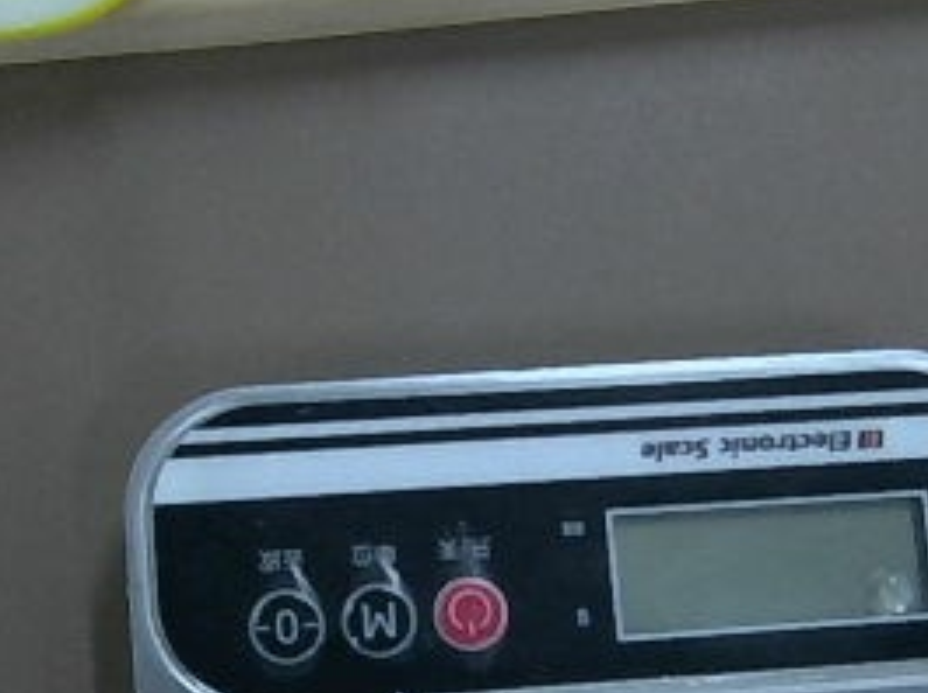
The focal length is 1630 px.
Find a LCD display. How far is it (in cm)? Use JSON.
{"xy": [786, 565], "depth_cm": 26.2}
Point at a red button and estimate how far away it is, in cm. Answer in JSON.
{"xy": [467, 610], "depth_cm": 25.5}
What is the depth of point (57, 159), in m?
0.278
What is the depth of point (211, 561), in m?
0.251
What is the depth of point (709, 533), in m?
0.261
